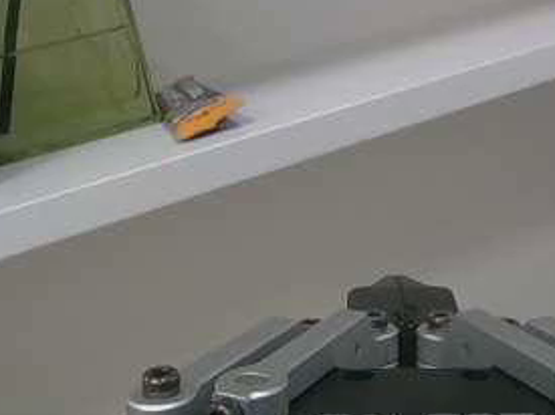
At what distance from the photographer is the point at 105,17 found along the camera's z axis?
41.5 cm

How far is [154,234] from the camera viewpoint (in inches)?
22.67

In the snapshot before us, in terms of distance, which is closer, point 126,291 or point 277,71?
point 277,71

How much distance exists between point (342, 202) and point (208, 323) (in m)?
0.13

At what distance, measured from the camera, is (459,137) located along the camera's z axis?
64.6cm

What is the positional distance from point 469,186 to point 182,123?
1.170 feet

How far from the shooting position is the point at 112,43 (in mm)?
419

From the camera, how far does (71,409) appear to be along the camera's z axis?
1.908 ft

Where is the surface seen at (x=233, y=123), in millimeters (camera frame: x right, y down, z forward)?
(-20, -39, 370)

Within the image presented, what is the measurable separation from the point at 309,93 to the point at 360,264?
0.857ft

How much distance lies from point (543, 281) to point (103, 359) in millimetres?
380

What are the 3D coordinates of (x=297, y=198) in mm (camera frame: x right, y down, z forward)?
(16, -7, 607)

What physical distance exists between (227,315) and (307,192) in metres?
0.11

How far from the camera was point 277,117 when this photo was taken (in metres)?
0.36

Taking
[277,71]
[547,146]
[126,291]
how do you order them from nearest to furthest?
[277,71], [126,291], [547,146]

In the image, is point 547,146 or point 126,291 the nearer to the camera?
point 126,291

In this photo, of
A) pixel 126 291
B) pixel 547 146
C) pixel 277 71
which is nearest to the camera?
pixel 277 71

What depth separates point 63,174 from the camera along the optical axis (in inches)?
13.91

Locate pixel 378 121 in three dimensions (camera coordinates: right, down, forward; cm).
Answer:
(4.5, -3.8, 35.3)

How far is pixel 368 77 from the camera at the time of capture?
0.41 metres

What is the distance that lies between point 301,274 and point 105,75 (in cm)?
25.6

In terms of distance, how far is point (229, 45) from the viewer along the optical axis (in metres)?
0.57
